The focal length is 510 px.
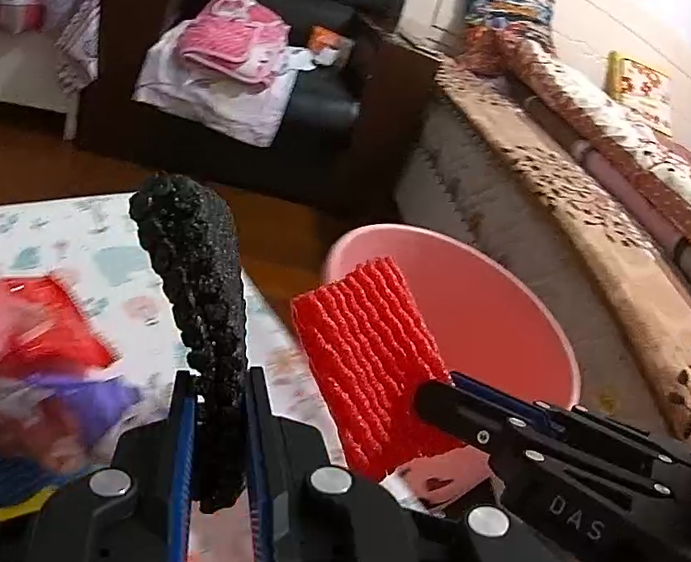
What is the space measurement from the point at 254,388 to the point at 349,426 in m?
0.102

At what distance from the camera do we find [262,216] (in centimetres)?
134.3

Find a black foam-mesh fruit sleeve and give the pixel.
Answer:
(197,300)

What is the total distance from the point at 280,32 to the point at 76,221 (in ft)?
4.018

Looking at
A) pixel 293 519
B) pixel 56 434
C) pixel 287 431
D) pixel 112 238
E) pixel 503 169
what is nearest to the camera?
pixel 293 519

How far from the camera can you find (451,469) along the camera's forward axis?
31.9 cm

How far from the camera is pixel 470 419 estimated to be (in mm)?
187

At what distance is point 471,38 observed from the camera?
159.7 cm

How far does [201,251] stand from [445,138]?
123.2 cm

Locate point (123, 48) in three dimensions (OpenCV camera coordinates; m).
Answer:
(-0.536, -0.593, 1.100)

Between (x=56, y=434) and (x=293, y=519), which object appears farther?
(x=56, y=434)

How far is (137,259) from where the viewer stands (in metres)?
0.335

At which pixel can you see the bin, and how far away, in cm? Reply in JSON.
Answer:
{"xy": [490, 292], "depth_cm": 46.4}

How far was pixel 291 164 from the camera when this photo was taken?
135.4 cm

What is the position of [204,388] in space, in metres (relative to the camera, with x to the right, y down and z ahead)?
(-0.029, 0.023, 0.103)

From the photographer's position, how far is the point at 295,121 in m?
1.255

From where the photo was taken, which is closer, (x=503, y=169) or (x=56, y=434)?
(x=56, y=434)

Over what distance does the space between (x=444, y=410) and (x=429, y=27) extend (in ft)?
5.967

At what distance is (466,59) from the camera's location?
5.125ft
